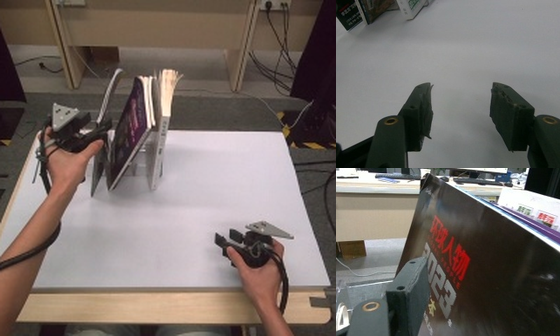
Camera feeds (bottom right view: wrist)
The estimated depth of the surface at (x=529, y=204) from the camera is 0.2 metres.
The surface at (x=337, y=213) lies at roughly 1.3 metres from the camera.
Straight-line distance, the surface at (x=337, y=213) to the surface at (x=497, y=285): 1.5 metres.
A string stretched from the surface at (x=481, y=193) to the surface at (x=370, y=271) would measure 1.1 metres.
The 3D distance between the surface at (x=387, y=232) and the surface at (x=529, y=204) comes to 1.4 metres.
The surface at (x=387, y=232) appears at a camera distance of 1.5 metres.
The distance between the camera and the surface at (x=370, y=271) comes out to 1.7 metres.
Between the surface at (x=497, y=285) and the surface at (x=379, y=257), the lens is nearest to the surface at (x=497, y=285).
